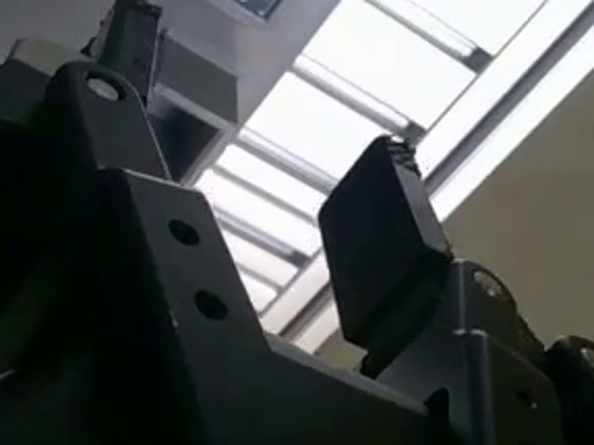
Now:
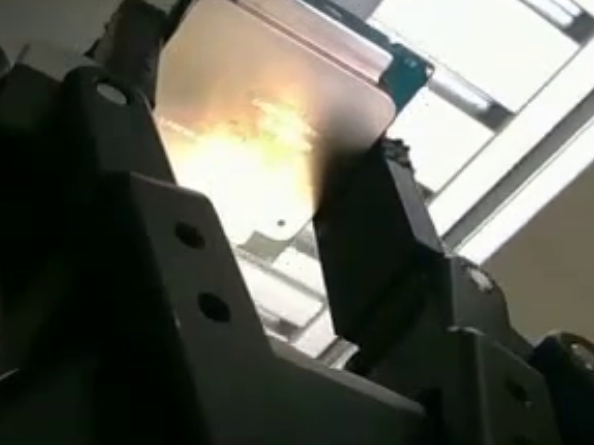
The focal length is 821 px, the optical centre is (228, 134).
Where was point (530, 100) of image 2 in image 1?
[507, 45]
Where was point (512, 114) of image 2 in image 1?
[491, 58]
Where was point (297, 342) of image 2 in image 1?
[306, 270]
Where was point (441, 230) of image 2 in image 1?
[432, 164]
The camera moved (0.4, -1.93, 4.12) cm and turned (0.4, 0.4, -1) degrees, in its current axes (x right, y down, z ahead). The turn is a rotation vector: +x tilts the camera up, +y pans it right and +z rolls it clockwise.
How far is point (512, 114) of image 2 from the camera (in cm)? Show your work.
Same point in image 1: (491, 58)
Lens distortion: small
With the camera's turn undone = (491, 58) rotated by (-0.4, -0.4, 1) degrees = (486, 68)
Parallax in y = 68 - 114 = -46 px
Pixels from centre = 68 - 134 = -66 px
Depth = (focal length * move down - pixels from centre * move ahead) / parallax = (821 * (-1.93) - (-66) * 4.12) / (-46) = (-1584.53 - (-271.92)) / (-46) = -1312.61 / (-46) = 28.5 cm
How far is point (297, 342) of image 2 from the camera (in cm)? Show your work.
Same point in image 1: (306, 270)
Lens distortion: small
With the camera's turn undone = (306, 270) rotated by (-0.4, -0.4, 1) degrees = (298, 277)
Parallax in y = 277 - 342 = -65 px
Pixels from centre = 277 - 134 = 143 px
Depth = (focal length * move down - pixels from centre * move ahead) / parallax = (821 * (-1.93) - 143 * 4.12) / (-65) = (-1584.53 - 589.16) / (-65) = -2173.69 / (-65) = 33.4 cm
